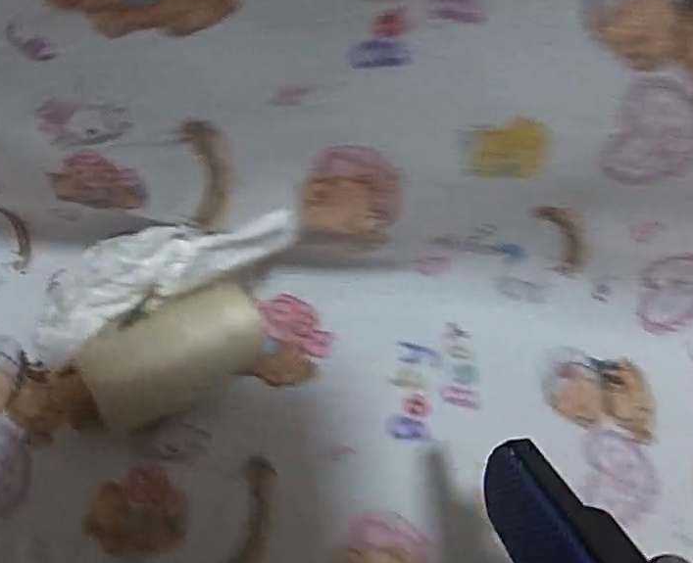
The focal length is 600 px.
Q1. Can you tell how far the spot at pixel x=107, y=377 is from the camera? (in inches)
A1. 5.1 inches

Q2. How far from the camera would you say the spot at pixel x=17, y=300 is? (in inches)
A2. 6.4 inches

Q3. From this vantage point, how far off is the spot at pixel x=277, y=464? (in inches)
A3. 5.6 inches

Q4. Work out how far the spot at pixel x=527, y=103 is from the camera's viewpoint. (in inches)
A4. 4.5 inches

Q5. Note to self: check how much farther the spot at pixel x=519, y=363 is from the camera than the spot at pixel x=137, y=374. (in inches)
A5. 1.4 inches

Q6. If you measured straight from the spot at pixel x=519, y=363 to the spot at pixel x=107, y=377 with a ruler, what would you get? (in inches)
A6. 4.4 inches

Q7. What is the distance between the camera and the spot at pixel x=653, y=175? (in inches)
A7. 5.0 inches

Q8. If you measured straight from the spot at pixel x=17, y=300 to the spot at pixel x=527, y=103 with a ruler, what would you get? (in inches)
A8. 5.9 inches

